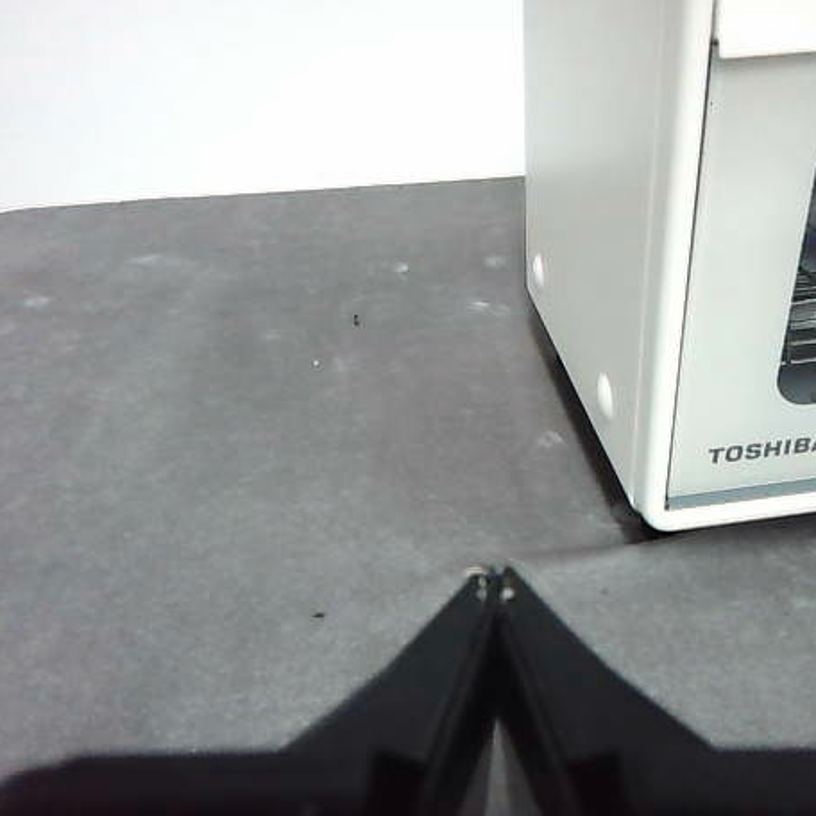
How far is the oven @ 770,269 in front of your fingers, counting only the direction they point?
12.0 cm
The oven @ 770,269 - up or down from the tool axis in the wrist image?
Up
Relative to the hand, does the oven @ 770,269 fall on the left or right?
Right
